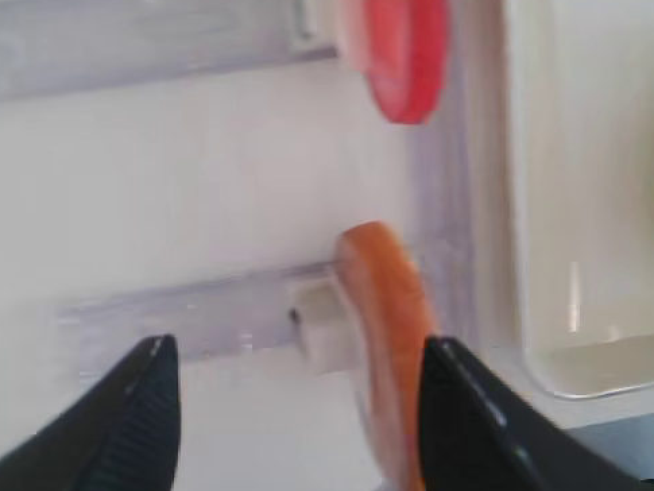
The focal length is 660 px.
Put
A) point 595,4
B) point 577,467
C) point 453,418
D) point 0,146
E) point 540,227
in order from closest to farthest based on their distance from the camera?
1. point 577,467
2. point 453,418
3. point 0,146
4. point 595,4
5. point 540,227

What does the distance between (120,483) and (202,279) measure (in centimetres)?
18.7

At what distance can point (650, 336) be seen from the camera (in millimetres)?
316

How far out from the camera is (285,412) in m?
0.297

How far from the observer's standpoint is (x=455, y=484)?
4.02 inches

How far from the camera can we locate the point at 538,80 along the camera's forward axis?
266 mm

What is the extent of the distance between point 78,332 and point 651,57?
0.257 meters

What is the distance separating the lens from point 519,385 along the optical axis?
1.035ft

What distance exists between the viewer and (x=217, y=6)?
234 millimetres

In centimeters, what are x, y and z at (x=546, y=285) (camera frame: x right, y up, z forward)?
(9.7, -1.7, 29.9)

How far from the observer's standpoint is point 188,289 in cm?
26.8

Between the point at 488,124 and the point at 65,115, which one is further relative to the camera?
the point at 488,124

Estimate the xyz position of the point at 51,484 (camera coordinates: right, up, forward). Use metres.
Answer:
(-0.029, -0.025, 0.071)

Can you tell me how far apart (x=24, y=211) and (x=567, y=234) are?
22.3 centimetres

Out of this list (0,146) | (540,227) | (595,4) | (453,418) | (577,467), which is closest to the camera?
(577,467)

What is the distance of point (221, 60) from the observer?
240 millimetres

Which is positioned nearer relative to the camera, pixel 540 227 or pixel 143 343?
pixel 143 343

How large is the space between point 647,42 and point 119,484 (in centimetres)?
26.6

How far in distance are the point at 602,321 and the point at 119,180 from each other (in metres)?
0.221

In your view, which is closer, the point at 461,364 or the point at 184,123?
the point at 461,364

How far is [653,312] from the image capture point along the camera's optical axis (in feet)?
1.029

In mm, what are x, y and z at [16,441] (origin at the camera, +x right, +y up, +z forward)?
(-130, -82, 279)

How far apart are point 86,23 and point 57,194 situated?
65mm
